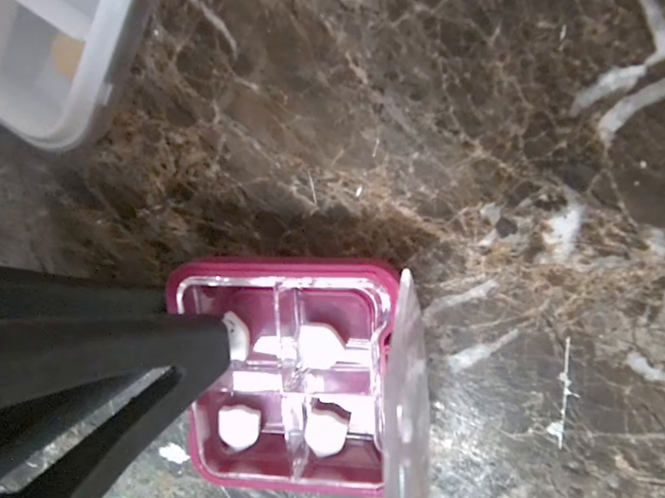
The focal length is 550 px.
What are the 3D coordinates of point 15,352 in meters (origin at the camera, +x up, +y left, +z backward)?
(-0.019, 0.062, -0.116)

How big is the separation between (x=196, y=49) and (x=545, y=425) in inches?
5.64

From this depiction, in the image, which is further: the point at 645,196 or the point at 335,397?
the point at 335,397

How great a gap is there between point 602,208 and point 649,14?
4.5 centimetres

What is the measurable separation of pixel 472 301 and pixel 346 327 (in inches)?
1.49

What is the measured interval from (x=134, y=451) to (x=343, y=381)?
0.058 meters

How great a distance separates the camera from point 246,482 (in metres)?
0.169

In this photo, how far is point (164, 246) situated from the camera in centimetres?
17.6

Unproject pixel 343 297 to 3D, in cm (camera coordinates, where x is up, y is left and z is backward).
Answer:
(-1.3, -0.4, -15.8)

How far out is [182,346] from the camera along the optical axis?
14.6cm

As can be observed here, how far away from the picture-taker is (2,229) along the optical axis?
189 mm

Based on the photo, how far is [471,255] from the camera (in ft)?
0.497

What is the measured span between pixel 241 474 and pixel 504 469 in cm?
8.2

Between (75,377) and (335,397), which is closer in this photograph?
(75,377)

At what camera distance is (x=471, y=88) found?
5.53 inches

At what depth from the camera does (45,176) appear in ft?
0.590

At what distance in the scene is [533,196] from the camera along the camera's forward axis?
0.143 meters

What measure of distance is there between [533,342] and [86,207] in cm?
14.1

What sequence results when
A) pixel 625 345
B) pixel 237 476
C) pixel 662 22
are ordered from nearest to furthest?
1. pixel 662 22
2. pixel 625 345
3. pixel 237 476

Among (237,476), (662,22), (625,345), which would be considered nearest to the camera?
(662,22)

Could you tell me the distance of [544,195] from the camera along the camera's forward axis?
0.467 feet

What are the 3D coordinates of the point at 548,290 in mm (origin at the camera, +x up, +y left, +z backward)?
(-11, -62, -148)

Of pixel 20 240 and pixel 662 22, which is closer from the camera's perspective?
pixel 662 22
